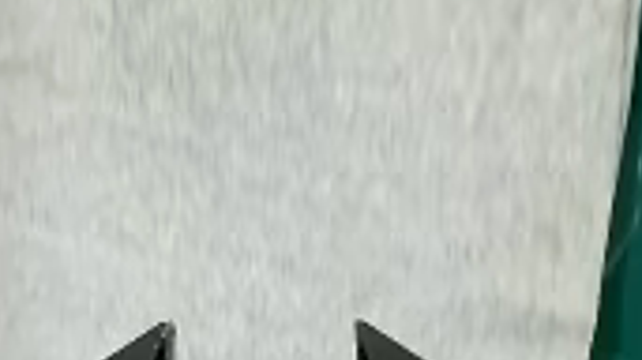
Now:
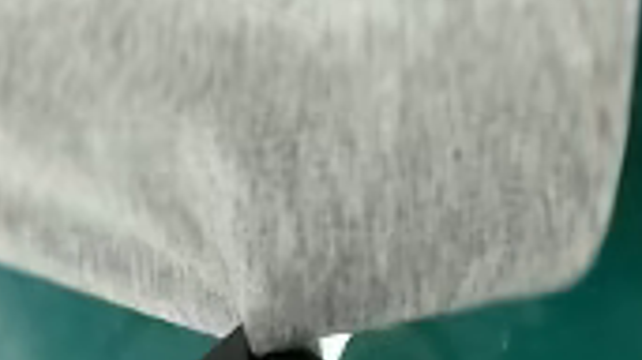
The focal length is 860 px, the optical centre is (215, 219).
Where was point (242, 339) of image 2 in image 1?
on the gripper
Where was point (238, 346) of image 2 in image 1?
on the gripper
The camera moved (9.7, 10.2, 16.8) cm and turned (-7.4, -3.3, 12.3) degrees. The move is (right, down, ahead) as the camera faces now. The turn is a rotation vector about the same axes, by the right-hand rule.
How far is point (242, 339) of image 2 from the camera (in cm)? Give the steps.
In image 1: it moves with the camera, so can't triangulate
Estimated depth ~ 15.8 cm
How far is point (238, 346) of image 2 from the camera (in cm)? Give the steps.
In image 1: it moves with the camera, so can't triangulate
Estimated depth ~ 15.4 cm
